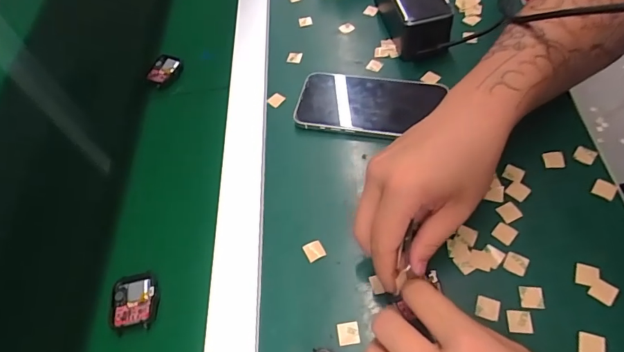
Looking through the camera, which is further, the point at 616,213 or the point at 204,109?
the point at 204,109

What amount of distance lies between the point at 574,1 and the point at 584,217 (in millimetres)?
177

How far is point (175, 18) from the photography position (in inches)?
25.99

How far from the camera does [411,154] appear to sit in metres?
0.291

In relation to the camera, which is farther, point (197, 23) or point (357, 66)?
point (197, 23)

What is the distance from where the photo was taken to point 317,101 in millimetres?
437

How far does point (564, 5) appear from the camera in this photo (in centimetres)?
35.1

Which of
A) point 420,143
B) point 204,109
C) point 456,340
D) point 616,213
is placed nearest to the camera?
point 456,340

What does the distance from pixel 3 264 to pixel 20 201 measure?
0.311ft

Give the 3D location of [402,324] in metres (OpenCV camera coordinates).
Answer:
(0.054, 0.089, 0.259)

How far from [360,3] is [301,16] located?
75mm

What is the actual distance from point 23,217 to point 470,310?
0.642 m

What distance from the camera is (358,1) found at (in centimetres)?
54.1

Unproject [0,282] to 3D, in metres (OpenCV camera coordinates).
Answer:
(-0.440, 0.150, 0.606)

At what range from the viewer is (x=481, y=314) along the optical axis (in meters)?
0.313

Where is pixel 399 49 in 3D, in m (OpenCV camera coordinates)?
(0.098, -0.142, 0.482)

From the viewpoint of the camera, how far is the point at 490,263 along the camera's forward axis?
1.089 ft

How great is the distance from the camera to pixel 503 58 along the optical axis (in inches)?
13.05

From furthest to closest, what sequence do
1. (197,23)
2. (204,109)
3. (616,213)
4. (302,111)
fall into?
(197,23) → (204,109) → (302,111) → (616,213)

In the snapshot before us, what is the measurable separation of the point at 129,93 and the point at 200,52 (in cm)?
30.7

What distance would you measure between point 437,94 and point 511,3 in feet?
0.458

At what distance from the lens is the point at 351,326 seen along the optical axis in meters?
0.319
